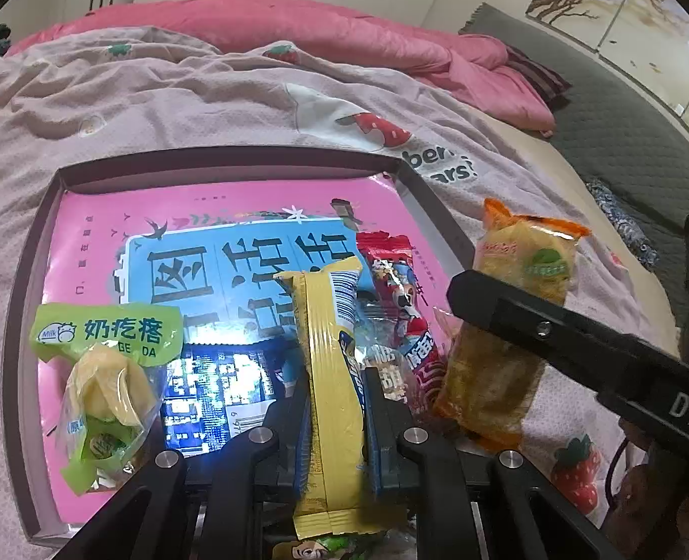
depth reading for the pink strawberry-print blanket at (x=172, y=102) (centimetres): 24.8
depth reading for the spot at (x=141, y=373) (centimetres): 9.1
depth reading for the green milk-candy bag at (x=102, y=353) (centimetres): 7.9
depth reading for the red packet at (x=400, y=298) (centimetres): 16.4
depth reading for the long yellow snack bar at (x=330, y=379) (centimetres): 9.6
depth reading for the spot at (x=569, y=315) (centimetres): 7.8
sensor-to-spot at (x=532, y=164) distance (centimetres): 46.2
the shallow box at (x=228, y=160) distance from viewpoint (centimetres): 21.3
